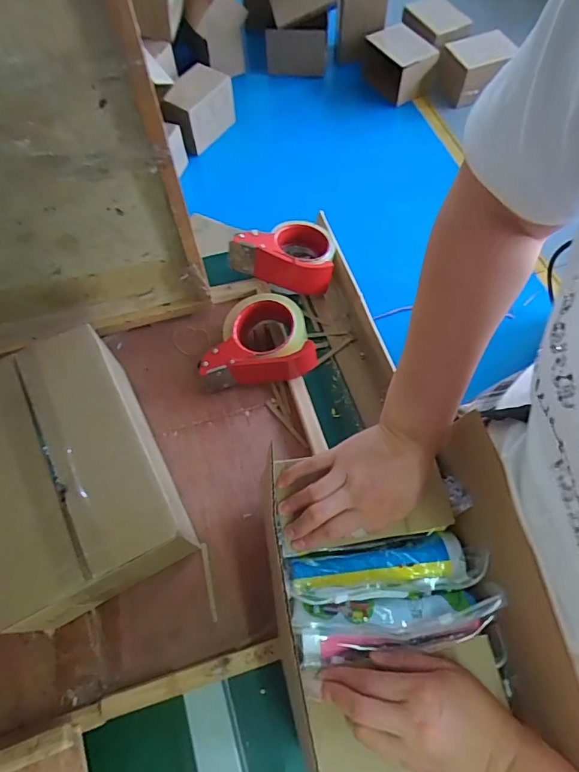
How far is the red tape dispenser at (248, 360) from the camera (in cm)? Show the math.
Opposite edges: (199, 362), (317, 362)
Physical size ≈ 15.5 cm
Size in the image = 317 − 199 = 118 px
Focal length ≈ 460 px
Depth = focal length × physical size / size in the image = 460 × 15.5 / 118 = 60.4 cm
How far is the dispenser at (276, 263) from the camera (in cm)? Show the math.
Opposite edges: (229, 258), (333, 258)
Physical size ≈ 15.1 cm
Size in the image = 333 − 229 = 104 px
Depth = focal length × physical size / size in the image = 460 × 15.1 / 104 = 66.8 cm
